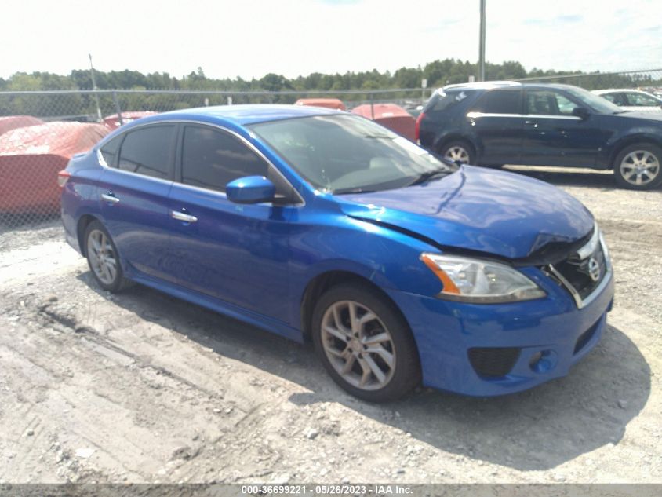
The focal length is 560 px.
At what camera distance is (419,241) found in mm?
2979

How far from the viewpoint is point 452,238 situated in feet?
9.66

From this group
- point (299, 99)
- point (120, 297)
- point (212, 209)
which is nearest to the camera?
point (212, 209)

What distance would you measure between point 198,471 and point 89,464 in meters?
0.63

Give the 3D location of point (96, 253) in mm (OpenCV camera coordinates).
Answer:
(-2252, 53, 5385)

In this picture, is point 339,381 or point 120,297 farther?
point 120,297

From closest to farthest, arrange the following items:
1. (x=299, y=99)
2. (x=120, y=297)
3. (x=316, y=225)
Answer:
(x=316, y=225) → (x=120, y=297) → (x=299, y=99)

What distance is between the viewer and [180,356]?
4.10 meters

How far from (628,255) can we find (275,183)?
3793 millimetres

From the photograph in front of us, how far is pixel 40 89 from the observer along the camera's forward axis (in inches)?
512

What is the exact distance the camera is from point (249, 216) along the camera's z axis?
3.70 metres

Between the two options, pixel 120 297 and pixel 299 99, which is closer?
pixel 120 297

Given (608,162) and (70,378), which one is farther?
(608,162)

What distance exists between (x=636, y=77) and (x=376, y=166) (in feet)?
47.6

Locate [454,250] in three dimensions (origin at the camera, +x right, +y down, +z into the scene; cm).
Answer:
(64, 1, 292)

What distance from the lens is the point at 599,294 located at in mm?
3187

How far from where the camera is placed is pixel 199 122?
430 cm

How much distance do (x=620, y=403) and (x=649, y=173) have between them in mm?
6580

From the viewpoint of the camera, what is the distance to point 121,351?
14.0ft

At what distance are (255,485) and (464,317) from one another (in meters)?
1.32

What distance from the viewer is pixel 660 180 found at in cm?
851

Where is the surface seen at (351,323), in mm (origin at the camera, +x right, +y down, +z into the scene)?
(117, 436, 3287)

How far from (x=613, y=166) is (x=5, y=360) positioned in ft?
28.2
